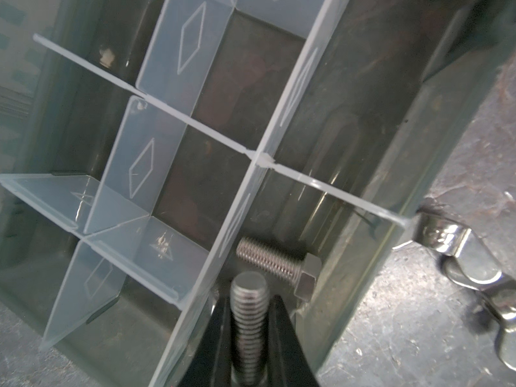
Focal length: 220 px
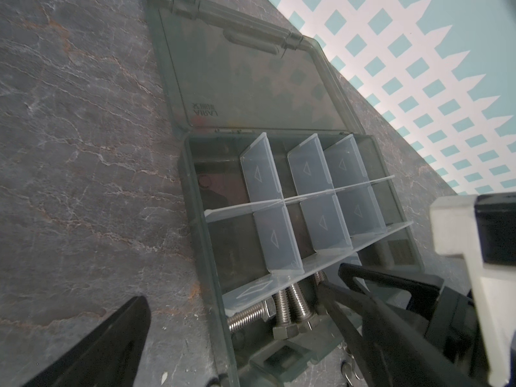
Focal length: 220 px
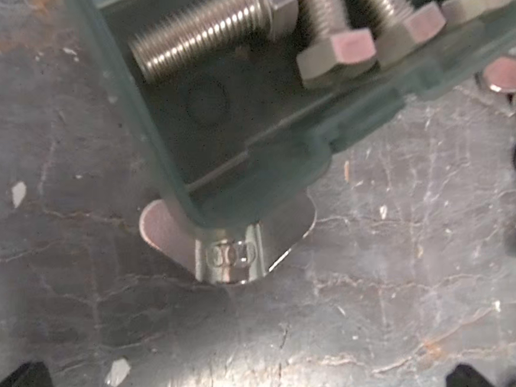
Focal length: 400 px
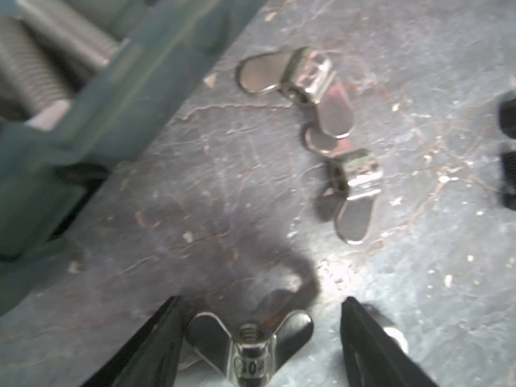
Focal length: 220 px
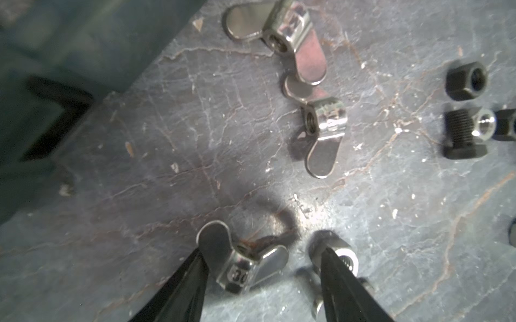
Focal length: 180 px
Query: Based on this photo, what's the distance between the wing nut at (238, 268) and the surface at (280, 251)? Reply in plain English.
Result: ~2.6 centimetres
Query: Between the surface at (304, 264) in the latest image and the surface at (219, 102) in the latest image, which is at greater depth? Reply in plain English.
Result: That's the surface at (304, 264) in the latest image.
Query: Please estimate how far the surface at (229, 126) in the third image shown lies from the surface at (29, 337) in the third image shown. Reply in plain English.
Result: roughly 8.5 centimetres
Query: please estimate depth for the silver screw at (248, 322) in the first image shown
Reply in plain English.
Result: I'd estimate 8.3 centimetres.
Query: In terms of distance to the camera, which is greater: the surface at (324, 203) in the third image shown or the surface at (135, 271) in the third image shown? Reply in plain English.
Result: It's the surface at (324, 203) in the third image shown.
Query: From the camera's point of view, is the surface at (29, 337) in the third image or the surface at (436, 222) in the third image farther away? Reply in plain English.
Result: That's the surface at (436, 222) in the third image.
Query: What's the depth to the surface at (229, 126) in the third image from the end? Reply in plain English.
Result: Approximately 13.2 centimetres.
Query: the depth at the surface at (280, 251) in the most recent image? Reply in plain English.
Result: About 10.5 centimetres.
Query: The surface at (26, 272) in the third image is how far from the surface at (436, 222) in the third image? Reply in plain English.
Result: Straight line: 14.9 centimetres.
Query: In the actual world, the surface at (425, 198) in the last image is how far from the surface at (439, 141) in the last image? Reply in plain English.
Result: Looks like 4.1 centimetres.
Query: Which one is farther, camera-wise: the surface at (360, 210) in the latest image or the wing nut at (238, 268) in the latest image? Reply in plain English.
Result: Probably the surface at (360, 210) in the latest image.
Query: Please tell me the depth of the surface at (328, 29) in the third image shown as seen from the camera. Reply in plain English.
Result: The depth is 12.7 centimetres.
